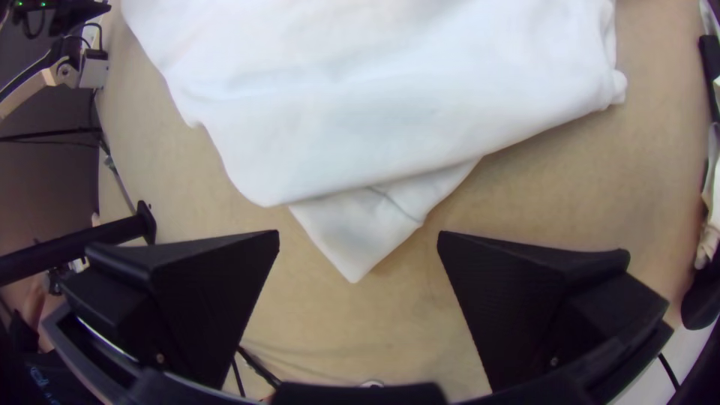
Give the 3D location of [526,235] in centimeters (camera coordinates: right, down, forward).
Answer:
(9.3, 3.6, 12.0)

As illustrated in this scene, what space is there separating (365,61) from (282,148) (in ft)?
0.189

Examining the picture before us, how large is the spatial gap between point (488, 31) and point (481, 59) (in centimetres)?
2.1

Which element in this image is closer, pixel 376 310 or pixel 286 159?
pixel 286 159

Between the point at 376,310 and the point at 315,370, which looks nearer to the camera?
the point at 376,310

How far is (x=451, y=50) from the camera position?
0.109m

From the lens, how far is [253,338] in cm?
19.8

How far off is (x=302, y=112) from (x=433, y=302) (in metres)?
0.132

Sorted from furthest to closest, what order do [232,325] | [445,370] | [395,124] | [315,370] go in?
1. [315,370]
2. [445,370]
3. [395,124]
4. [232,325]

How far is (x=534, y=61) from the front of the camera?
9.3 cm

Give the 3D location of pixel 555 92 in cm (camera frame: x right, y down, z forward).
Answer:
(8.5, -3.4, 8.5)

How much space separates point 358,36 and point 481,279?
4.73 inches

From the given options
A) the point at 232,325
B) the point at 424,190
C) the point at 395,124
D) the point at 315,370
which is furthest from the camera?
the point at 315,370

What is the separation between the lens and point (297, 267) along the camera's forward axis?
0.545 feet

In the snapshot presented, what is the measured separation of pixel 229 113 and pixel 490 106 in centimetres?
11.9

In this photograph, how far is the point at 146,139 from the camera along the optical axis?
214mm

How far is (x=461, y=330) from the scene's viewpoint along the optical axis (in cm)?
13.7

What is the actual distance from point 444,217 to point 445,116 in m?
0.061

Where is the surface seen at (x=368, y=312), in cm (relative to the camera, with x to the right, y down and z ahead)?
(0.5, 9.4, 15.5)

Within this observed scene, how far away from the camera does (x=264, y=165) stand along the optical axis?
0.114 m

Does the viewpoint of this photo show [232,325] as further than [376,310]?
No

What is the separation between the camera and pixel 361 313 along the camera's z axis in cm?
15.6

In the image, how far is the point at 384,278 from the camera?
148 mm
